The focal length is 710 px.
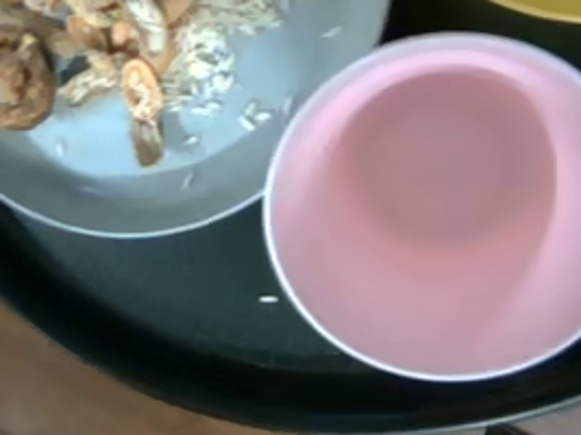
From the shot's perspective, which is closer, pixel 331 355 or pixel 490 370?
pixel 490 370

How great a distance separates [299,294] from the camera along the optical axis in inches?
6.76

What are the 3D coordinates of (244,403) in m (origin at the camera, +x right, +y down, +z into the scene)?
(-0.017, 0.068, 0.261)

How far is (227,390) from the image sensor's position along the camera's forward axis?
264mm

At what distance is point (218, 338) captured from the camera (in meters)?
0.272

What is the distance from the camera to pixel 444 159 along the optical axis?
0.789 ft

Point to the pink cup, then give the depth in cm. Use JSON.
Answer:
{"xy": [455, 201], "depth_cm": 24.1}

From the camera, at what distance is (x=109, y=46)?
0.804 ft

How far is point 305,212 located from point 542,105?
2.42 inches

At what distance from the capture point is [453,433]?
0.268 meters

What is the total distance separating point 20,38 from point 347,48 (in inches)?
4.47

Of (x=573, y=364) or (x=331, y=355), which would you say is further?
(x=331, y=355)

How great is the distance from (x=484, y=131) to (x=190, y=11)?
10.1 cm

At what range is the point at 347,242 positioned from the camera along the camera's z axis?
212 millimetres

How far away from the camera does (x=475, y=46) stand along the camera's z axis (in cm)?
15.9

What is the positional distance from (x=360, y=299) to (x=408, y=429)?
7.6 centimetres

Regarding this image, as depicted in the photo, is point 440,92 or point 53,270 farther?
point 53,270

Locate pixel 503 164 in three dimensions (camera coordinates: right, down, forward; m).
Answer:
(0.064, -0.017, 0.236)
